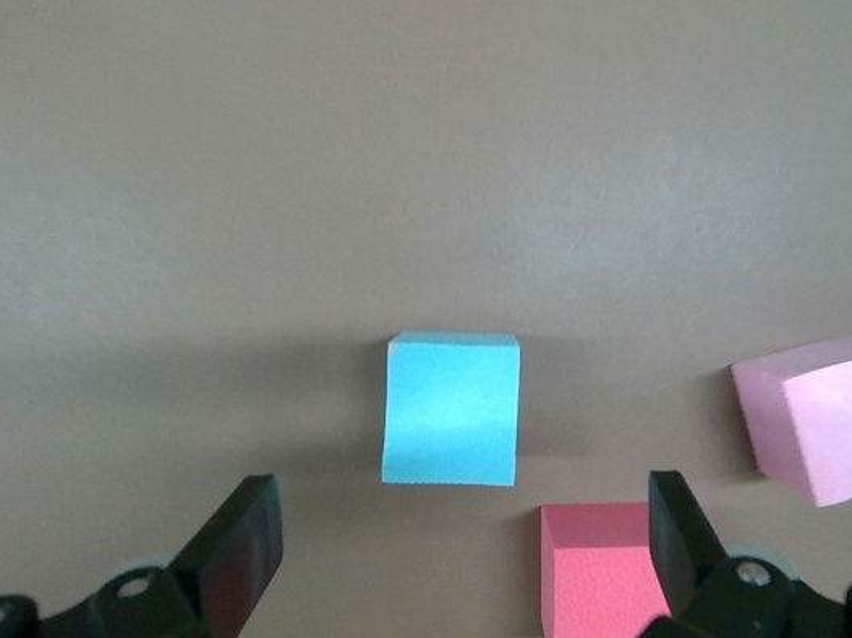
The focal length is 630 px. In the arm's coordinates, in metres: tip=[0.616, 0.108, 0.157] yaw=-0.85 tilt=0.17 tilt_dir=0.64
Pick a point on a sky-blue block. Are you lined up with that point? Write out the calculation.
Sky-blue block: at (451, 408)
Going straight down, the gripper lands at: (477, 405)
Offset right in the picture ≈ -0.011 m
Offset up in the picture ≈ -0.001 m
Picture right, in the arm's axes = (cos(yaw), sin(yaw)) = (cos(-0.85), sin(-0.85)) = (0.660, -0.751)
Picture up, in the arm's axes = (-sin(yaw), cos(yaw)) = (0.751, 0.660)
Move = offset right × picture right + offset up × picture up = -0.011 × (0.660, -0.751) + (-0.001) × (0.751, 0.660) = (-0.008, 0.008) m
New position = tip + move = (0.616, 0.108) + (-0.008, 0.008) = (0.608, 0.116) m
Distance to move = √((-0.008)² + 0.008²) = 0.011 m
Lined up (within 0.02 m)? 0.011 < 0.02, so yes
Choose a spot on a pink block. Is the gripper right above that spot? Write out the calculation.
Pink block: at (839, 416)
Going straight down, the gripper lands at: (477, 405)
Offset right in the picture ≈ 0.161 m
Offset up in the picture ≈ -0.008 m
Picture right, in the arm's axes = (cos(yaw), sin(yaw)) = (cos(-0.85), sin(-0.85)) = (0.660, -0.751)
Picture up, in the arm's axes = (-sin(yaw), cos(yaw)) = (0.751, 0.660)
Move = offset right × picture right + offset up × picture up = 0.161 × (0.660, -0.751) + (-0.008) × (0.751, 0.660) = (0.100, -0.126) m
New position = tip + move = (0.616, 0.108) + (0.100, -0.126) = (0.716, -0.018) m
Distance to move = √(0.100² + (-0.126)²) = 0.161 m
Lined up (within 0.02 m)? 0.161 ≥ 0.02, so no
